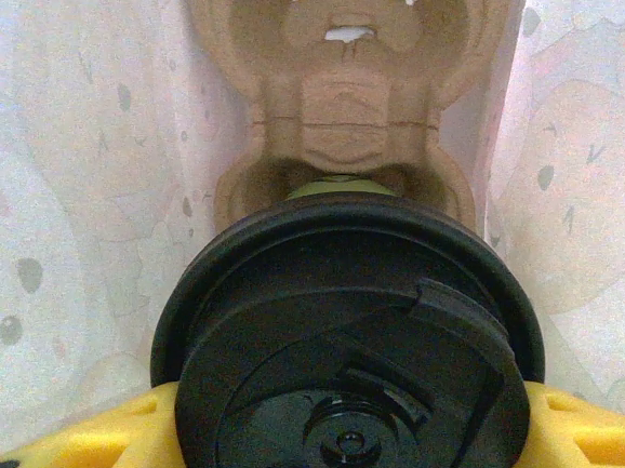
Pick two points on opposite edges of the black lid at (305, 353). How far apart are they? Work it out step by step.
Real size: about 8.3 cm
Edges: (153, 353), (542, 353)
Size in the image = 542 - 153 = 389 px
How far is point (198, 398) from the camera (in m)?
0.074
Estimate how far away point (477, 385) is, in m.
0.073
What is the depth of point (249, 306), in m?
0.068
